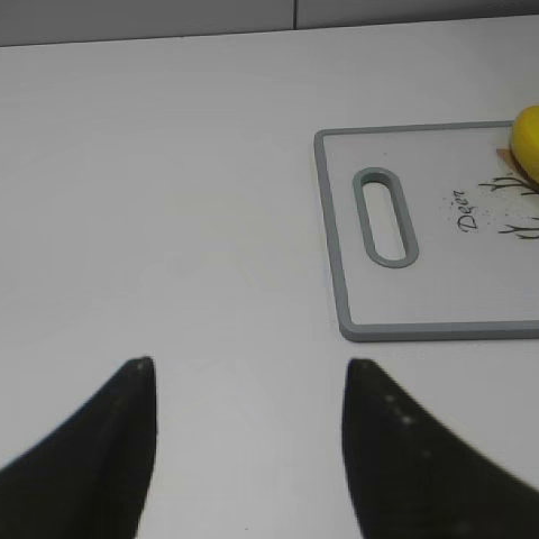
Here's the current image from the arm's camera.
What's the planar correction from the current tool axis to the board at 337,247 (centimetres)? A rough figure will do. right 7; down 8
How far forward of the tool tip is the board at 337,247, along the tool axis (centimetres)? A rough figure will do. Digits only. 31
